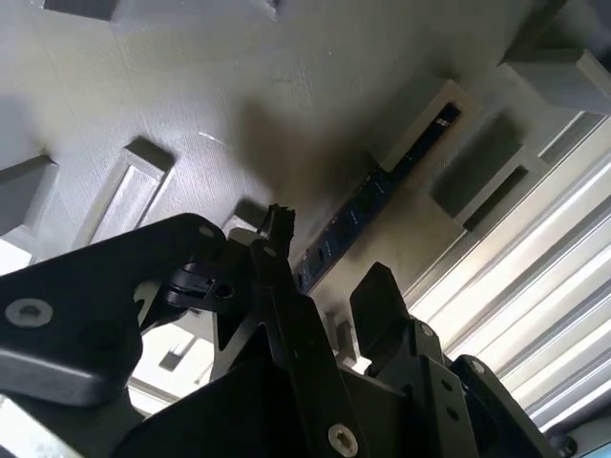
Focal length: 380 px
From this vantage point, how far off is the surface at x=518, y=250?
approx. 191 millimetres
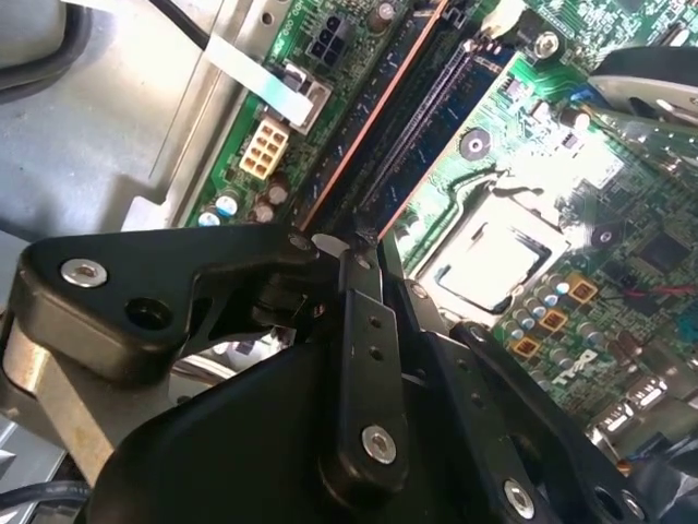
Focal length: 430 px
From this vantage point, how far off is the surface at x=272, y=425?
approx. 67 millimetres
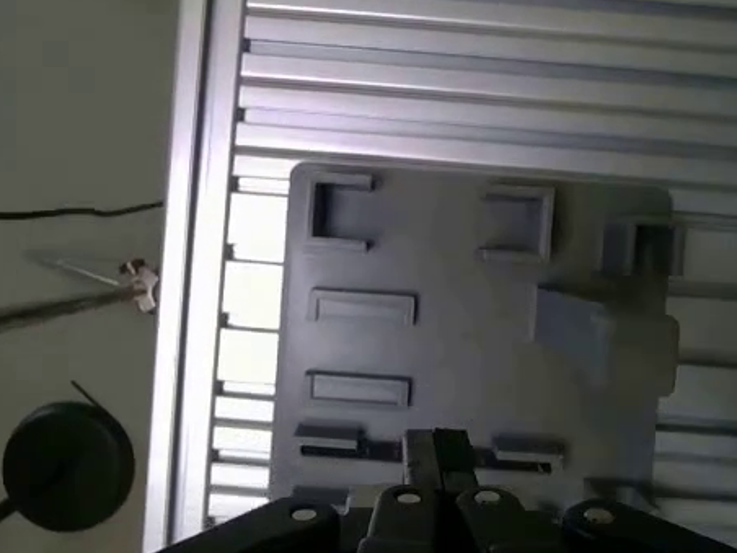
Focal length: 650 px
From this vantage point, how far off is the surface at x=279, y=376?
approx. 366 millimetres
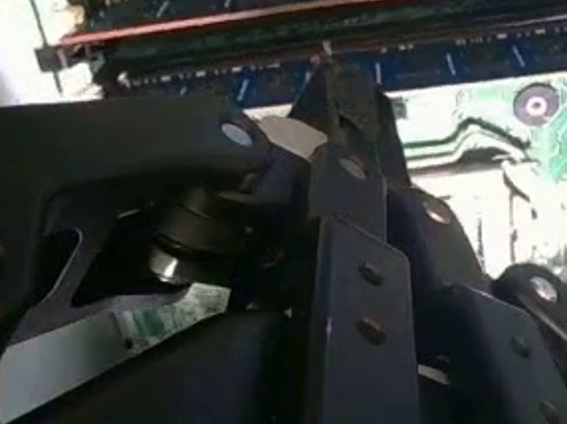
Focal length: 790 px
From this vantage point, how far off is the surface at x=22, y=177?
approx. 81 millimetres
